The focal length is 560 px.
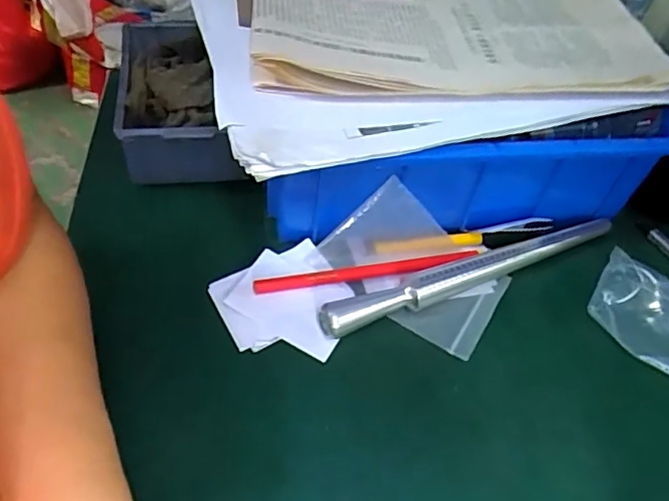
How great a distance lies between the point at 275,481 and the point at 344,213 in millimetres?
167

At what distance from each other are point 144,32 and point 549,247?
14.57 inches

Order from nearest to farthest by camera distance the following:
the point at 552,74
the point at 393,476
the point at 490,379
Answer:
the point at 393,476, the point at 490,379, the point at 552,74

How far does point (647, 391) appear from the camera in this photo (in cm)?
34.2

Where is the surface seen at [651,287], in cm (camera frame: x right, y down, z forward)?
(21.5, 2.5, 37.9)

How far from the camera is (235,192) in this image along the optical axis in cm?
41.8

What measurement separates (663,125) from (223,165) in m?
0.303

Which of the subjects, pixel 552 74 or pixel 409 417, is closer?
pixel 409 417

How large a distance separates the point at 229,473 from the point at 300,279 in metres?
0.126

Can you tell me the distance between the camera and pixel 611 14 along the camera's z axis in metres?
0.411

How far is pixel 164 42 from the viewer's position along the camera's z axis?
472 mm

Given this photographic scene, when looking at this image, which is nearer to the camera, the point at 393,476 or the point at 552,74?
the point at 393,476

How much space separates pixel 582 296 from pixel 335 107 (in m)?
0.210

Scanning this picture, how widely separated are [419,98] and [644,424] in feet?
0.781

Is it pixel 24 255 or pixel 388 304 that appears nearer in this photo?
pixel 24 255

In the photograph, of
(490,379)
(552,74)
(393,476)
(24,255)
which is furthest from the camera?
(552,74)

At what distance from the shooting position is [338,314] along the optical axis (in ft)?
1.106

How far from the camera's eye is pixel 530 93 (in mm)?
362

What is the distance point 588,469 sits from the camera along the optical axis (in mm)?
311

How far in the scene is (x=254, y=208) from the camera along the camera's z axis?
407mm

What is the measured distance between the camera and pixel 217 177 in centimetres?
41.8

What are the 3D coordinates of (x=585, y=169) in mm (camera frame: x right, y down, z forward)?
(169, -54, 375)

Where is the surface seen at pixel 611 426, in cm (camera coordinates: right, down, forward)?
(16.3, 10.3, 32.8)
